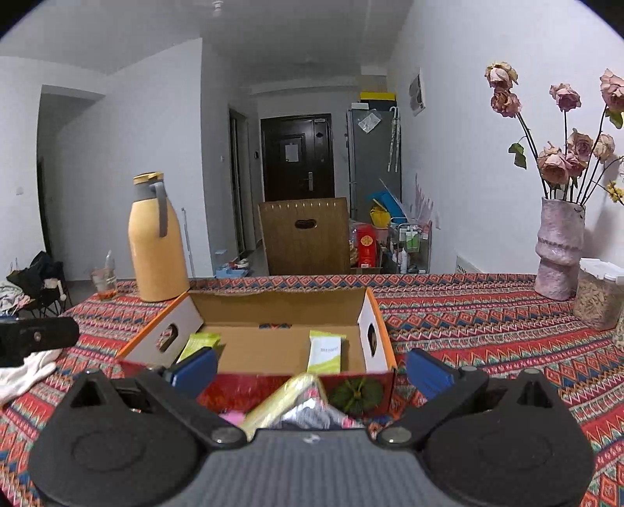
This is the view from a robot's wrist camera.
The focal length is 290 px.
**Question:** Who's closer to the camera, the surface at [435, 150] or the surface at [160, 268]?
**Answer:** The surface at [160, 268].

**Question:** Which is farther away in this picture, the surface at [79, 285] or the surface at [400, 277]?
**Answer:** The surface at [79, 285].

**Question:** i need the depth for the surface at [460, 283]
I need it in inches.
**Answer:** 26.0in.

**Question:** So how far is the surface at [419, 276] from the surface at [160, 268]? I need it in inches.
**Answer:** 25.2in.

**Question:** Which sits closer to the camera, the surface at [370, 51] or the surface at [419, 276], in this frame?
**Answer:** The surface at [419, 276].

